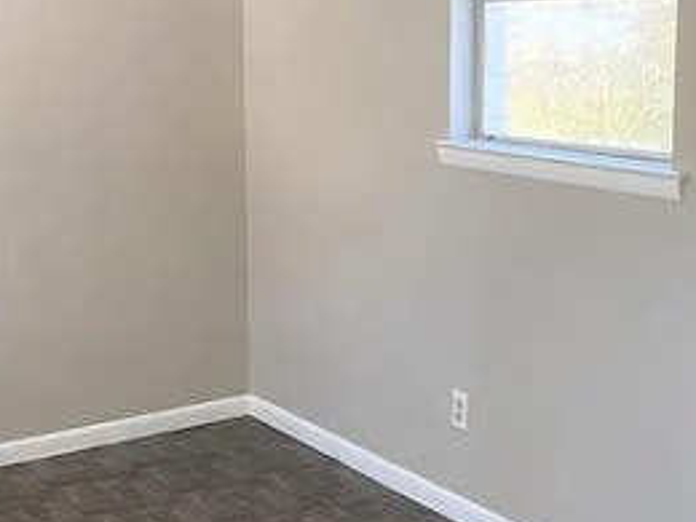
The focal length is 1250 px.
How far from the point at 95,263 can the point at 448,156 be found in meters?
1.50

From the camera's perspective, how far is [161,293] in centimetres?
478

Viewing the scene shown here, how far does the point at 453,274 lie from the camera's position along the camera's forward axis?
3.89 m

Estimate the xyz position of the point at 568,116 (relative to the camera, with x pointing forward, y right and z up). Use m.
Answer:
(3.56, 0.64, 0.42)

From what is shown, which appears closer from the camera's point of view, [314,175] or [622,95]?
[622,95]

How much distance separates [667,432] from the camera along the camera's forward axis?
322cm

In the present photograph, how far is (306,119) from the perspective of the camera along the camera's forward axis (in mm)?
4519

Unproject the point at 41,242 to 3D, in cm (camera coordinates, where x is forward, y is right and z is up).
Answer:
(448, -109, 7)

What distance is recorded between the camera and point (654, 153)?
325 centimetres

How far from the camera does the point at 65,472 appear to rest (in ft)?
14.7

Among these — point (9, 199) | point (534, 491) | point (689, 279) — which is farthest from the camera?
point (9, 199)

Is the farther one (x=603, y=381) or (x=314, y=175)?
(x=314, y=175)

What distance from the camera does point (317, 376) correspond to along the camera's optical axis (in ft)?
15.2

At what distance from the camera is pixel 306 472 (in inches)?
174

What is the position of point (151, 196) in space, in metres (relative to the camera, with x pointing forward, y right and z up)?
(4.69, -0.74, 0.24)

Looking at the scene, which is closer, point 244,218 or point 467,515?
point 467,515

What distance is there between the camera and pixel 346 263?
174 inches

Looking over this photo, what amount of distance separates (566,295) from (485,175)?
1.50 feet

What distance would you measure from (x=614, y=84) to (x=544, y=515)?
1.26 metres

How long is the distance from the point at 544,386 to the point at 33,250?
1.94 m

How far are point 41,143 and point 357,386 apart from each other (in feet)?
4.62

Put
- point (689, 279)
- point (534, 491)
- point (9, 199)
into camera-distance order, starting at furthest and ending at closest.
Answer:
point (9, 199)
point (534, 491)
point (689, 279)

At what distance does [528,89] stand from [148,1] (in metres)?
1.60
